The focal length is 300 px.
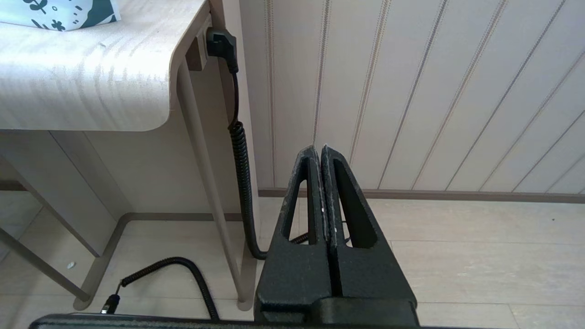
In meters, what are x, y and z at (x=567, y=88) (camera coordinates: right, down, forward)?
(0.673, -0.186, 0.734)

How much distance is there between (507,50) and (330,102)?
1.345 feet

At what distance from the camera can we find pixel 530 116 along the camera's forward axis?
803mm

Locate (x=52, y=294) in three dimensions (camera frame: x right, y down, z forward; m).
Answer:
(-0.708, 0.379, 0.836)

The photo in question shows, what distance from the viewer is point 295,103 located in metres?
0.769

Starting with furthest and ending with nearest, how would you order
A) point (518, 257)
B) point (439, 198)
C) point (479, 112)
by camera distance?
1. point (439, 198)
2. point (518, 257)
3. point (479, 112)

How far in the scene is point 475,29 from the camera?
62.1 centimetres

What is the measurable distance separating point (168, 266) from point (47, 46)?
77.7 cm

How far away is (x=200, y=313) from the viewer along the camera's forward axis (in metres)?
0.813

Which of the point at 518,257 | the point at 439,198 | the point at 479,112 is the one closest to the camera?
the point at 479,112

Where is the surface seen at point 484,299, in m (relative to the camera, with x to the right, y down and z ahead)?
(0.543, 0.395, 0.848)

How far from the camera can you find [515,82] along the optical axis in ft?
2.364

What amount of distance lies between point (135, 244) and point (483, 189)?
120.9 cm

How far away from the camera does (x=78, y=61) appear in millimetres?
253

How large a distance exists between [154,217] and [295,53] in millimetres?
725

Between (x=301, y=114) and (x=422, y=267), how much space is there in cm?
59.8

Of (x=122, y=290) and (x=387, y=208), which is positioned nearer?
(x=122, y=290)

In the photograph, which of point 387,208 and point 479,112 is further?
point 387,208

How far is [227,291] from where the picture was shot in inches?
33.24

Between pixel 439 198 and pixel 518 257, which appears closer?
pixel 518 257

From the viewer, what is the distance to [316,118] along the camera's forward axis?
811mm

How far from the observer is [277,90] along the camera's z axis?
0.735 m

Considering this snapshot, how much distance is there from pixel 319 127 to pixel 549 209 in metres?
0.846
